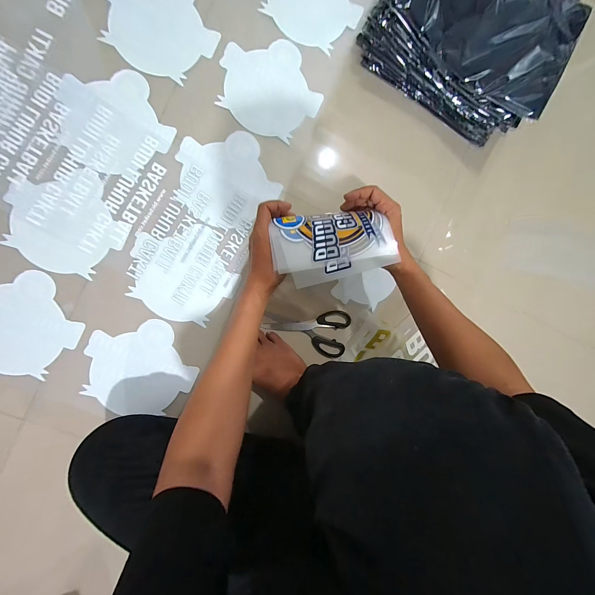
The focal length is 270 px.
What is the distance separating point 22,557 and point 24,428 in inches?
10.17

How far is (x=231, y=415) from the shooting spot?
0.356 m

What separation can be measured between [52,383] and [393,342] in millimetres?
669

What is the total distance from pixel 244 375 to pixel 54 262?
1.384ft

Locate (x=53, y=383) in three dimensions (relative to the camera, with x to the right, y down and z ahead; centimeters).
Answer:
(-46.0, 16.2, 51.6)

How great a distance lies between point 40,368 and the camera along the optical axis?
0.502m

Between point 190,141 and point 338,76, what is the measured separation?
329mm

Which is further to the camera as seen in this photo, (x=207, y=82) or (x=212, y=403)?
(x=207, y=82)

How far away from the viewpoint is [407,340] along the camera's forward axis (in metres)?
0.578

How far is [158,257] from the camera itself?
526 mm

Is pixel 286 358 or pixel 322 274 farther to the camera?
pixel 286 358

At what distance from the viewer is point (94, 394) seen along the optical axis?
20.51 inches

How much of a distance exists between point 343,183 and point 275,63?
0.264m

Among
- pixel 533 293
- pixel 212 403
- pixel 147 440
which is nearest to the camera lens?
pixel 212 403

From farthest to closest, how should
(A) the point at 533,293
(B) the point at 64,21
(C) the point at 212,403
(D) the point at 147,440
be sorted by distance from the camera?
(A) the point at 533,293 → (B) the point at 64,21 → (D) the point at 147,440 → (C) the point at 212,403

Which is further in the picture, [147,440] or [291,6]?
[291,6]

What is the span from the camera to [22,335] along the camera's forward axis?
1.629 ft

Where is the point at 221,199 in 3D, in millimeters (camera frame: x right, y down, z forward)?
(-150, -194, 539)

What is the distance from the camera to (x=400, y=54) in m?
0.531

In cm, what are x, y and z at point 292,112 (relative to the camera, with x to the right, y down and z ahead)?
(-1.1, -36.9, 54.4)

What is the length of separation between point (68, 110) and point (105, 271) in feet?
0.953

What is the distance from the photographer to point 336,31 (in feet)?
1.810

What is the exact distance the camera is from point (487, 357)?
382mm
